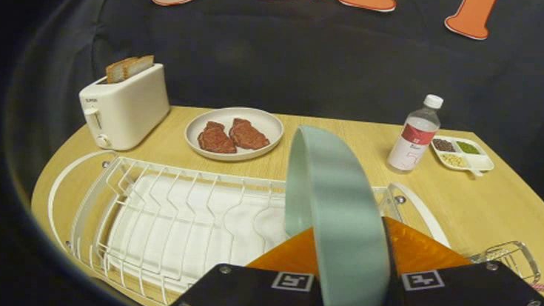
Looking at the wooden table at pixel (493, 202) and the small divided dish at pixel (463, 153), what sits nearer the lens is the wooden table.
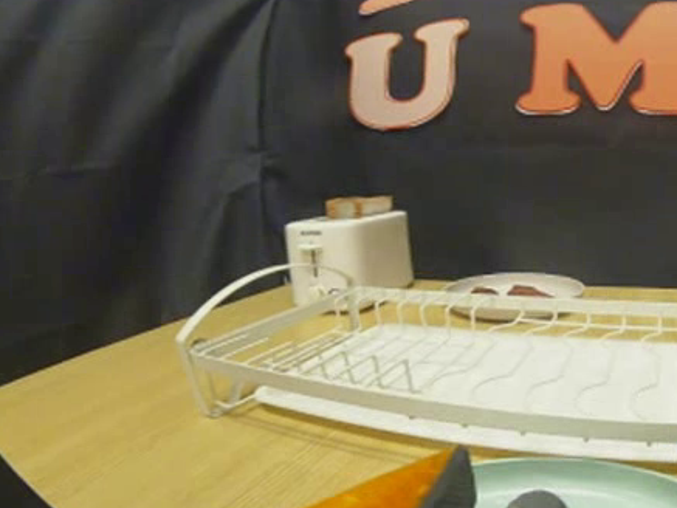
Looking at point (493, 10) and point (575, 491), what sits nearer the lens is point (575, 491).
